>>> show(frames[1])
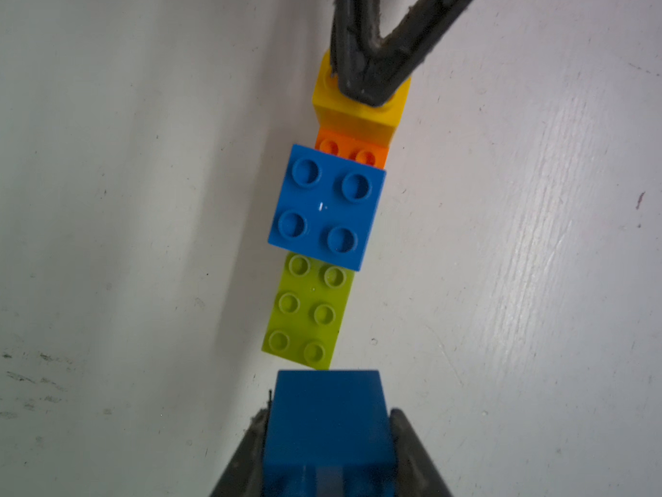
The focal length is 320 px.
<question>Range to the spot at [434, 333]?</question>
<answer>7.7 inches.</answer>
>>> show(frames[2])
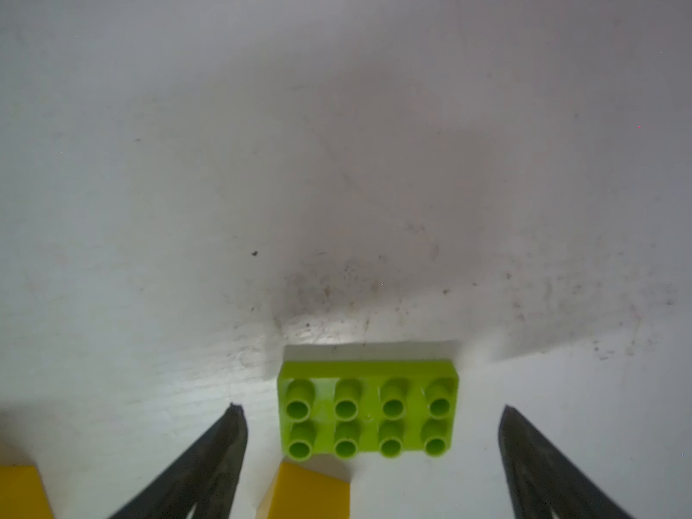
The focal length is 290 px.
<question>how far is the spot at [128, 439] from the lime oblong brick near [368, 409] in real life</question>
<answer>3.9 inches.</answer>
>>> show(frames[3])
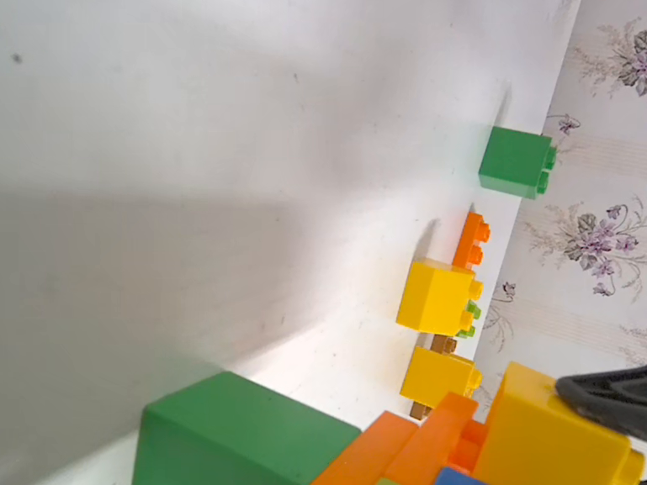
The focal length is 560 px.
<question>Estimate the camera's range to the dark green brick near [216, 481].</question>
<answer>4.3 inches.</answer>
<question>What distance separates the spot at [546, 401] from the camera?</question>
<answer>6.1 inches.</answer>
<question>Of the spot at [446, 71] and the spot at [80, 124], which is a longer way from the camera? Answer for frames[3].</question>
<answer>The spot at [446, 71].</answer>
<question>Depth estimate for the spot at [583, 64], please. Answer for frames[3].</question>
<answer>30.8 inches.</answer>
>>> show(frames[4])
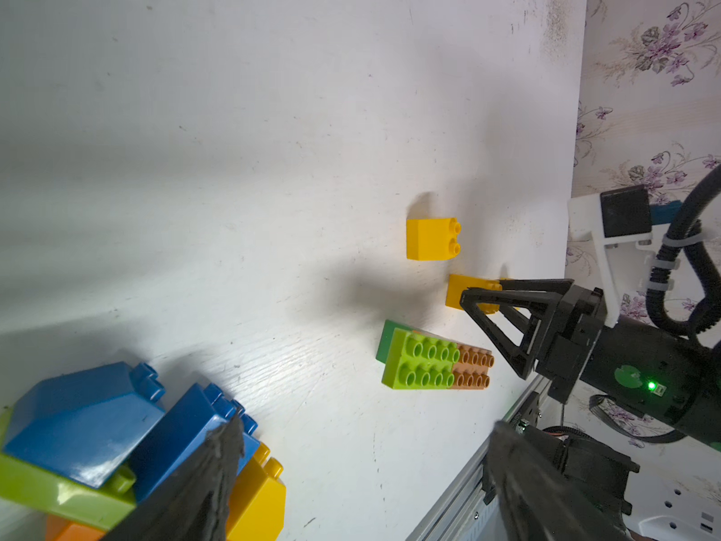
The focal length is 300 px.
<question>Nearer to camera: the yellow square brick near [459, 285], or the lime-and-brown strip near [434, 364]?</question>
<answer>The lime-and-brown strip.</answer>
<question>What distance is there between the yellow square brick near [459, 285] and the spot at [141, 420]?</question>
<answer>10.3 inches.</answer>
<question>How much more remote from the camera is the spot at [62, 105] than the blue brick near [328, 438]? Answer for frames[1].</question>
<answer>5.1 inches.</answer>
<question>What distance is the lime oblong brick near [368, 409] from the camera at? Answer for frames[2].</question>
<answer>4.1 inches.</answer>
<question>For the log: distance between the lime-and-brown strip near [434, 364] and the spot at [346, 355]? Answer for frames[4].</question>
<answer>2.5 inches.</answer>
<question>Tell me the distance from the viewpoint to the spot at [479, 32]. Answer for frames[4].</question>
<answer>11.5 inches.</answer>
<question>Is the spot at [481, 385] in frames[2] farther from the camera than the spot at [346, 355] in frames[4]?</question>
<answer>No.</answer>
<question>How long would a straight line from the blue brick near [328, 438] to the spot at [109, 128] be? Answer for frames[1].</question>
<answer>8.8 inches.</answer>
